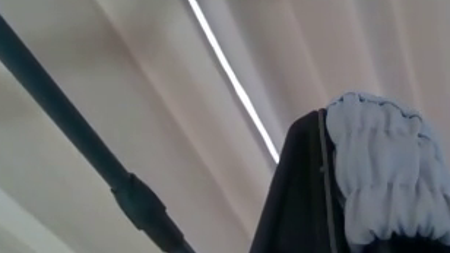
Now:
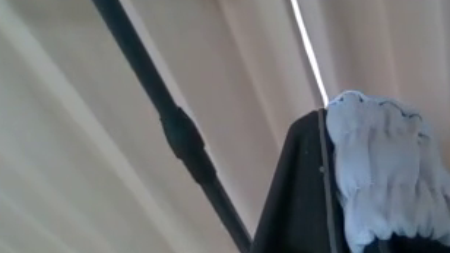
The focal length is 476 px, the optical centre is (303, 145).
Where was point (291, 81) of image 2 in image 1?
[228, 127]
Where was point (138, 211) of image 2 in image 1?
out of view
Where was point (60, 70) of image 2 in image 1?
out of view
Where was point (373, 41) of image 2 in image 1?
[301, 69]
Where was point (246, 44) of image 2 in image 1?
[174, 100]
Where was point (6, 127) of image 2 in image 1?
out of view
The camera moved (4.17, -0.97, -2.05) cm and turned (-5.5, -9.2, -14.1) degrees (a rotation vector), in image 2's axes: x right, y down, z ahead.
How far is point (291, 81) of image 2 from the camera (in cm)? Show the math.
Match in image 1: (228, 127)
Lens distortion: small
Without the rotation = (228, 127) rotated by (5.5, 9.2, 14.1) degrees = (316, 73)
Disparity in x = 316 - 291 = 25 px
Pixels from centre = 316 - 303 = 13 px
Depth = (focal length · move right - pixels from centre · move ahead) / disparity = (476 · 4.17 - 13 · (-2.05)) / 25 = (1984.92 - (-26.65)) / 25 = 2011.57 / 25 = 80.5 cm
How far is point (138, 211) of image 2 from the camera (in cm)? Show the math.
Match in image 1: out of view, so can't triangulate
Estimated depth ≈ 110.7 cm
